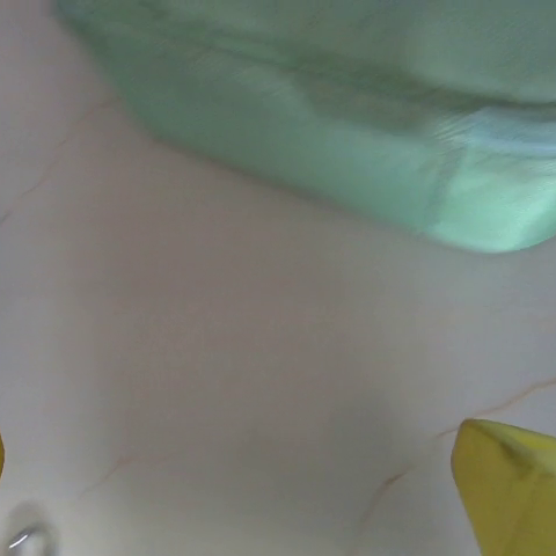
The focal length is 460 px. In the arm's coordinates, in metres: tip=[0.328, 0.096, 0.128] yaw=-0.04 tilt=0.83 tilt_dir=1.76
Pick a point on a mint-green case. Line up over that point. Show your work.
Mint-green case: pixel (351, 127)
Spot straight below the gripper: (289, 439)
Offset right in the image ≈ 0.035 m
Offset up in the image ≈ 0.103 m
Image right, in the arm's axes = (cos(yaw), sin(yaw)) = (cos(-0.04), sin(-0.04)) = (0.999, -0.040)
Image up, in the arm's axes = (-sin(yaw), cos(yaw)) = (0.040, 0.999)
Move = offset right * image right + offset up * image up = 0.035 * (0.999, -0.040) + 0.103 * (0.040, 0.999) = (0.039, 0.101) m
New position = tip + move = (0.328, 0.096) + (0.039, 0.101) = (0.367, 0.197) m
Distance to move = sqrt(0.039^2 + 0.101^2) = 0.108 m
Already lined up (within 0.02 m)? 0.108 >= 0.02, so no
